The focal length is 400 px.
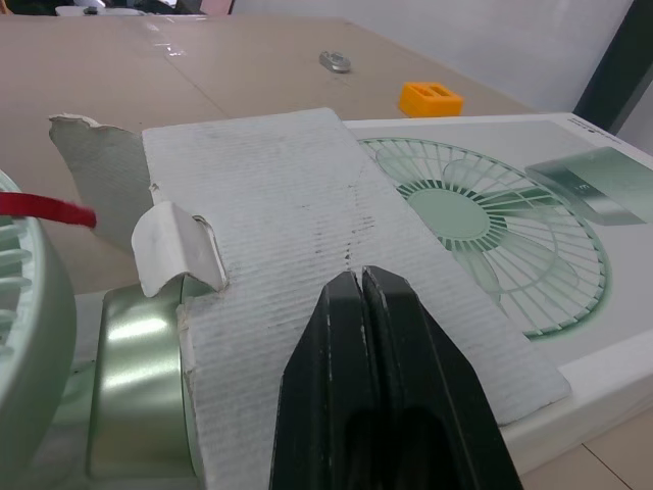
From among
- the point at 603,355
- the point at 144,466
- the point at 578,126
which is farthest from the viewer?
the point at 578,126

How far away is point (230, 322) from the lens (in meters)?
0.10

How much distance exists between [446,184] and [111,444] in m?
0.15

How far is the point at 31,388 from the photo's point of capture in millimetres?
90

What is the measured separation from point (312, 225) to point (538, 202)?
105 mm

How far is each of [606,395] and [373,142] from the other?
0.437 ft

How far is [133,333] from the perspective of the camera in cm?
10.4

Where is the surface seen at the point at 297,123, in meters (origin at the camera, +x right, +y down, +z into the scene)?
(-0.011, -0.053, 0.171)

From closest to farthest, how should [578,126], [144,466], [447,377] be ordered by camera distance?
[447,377]
[144,466]
[578,126]

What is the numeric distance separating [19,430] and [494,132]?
0.769ft

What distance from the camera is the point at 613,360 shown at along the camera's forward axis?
0.360 ft

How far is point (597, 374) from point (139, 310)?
0.13 meters

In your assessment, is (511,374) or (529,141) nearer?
(511,374)

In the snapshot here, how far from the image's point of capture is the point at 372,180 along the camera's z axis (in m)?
0.15

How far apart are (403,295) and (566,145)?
0.20 metres

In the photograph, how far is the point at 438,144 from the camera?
0.20 meters

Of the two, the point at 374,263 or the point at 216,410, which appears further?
the point at 374,263

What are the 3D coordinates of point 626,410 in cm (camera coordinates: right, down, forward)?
(11.5, 6.2, 14.8)

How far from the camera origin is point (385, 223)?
13.0 centimetres

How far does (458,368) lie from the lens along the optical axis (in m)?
0.07

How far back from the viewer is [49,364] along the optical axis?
0.10 metres

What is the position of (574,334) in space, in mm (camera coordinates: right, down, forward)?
(74, 26, 115)

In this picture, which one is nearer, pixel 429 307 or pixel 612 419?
pixel 429 307
